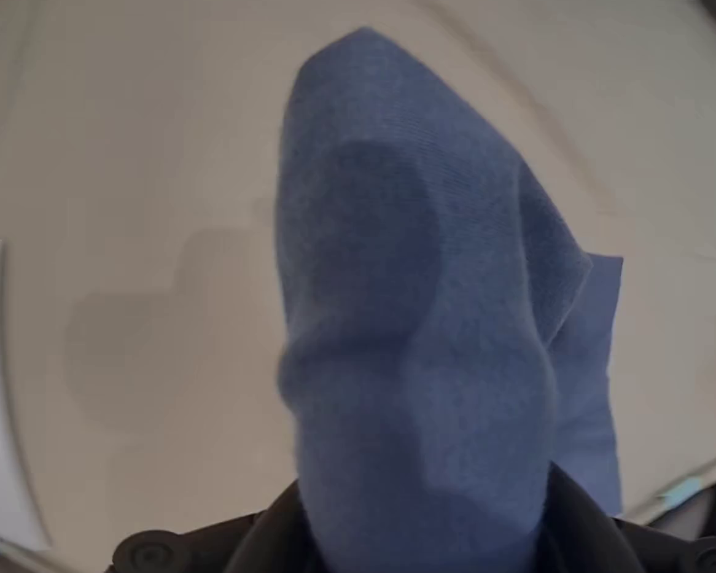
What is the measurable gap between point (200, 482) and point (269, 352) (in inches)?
3.17

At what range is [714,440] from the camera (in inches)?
7.54

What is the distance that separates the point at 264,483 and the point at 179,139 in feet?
0.631

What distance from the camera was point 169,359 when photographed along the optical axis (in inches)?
6.46

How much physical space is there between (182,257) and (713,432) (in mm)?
457

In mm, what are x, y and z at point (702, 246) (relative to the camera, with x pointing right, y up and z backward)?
(333, 39, -224)

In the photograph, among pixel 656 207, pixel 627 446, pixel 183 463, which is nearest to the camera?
pixel 183 463

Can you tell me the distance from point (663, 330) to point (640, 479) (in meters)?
0.123

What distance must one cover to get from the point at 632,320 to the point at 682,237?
4.88 inches

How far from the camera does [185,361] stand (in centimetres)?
16.5

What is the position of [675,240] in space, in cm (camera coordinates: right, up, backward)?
(27.8, 4.1, -21.8)

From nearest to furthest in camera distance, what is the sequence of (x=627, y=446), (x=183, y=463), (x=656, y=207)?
1. (x=183, y=463)
2. (x=627, y=446)
3. (x=656, y=207)

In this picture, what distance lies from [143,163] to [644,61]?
21.07 inches

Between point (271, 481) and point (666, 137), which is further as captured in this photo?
point (666, 137)

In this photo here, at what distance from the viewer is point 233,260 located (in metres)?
0.176

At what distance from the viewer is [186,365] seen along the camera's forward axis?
6.48 inches

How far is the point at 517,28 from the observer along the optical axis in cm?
24.0

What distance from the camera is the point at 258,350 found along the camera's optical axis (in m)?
0.171

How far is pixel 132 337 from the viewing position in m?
0.163

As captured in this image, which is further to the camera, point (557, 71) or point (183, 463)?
point (557, 71)

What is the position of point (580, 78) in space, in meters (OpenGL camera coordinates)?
(0.196, 0.197, -0.238)

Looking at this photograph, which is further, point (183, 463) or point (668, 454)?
point (668, 454)

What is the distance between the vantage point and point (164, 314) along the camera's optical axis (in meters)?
0.167
